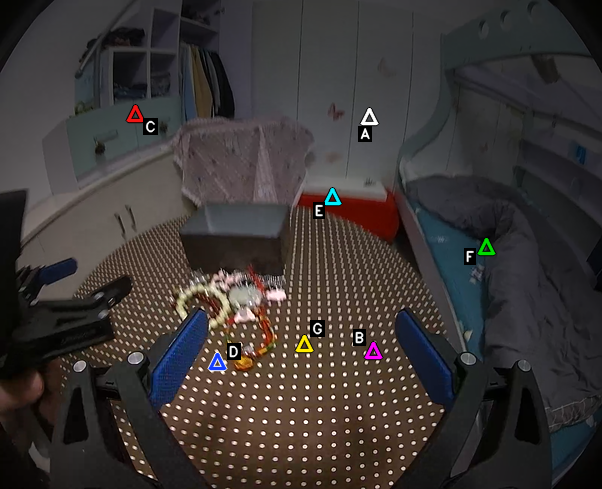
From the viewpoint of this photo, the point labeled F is 87 centimetres away.
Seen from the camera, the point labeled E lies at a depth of 146 centimetres.
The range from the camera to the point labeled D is 20 centimetres.
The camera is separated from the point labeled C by 73 centimetres.
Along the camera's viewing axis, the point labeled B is 22 centimetres out.
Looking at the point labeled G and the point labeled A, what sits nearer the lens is the point labeled G.
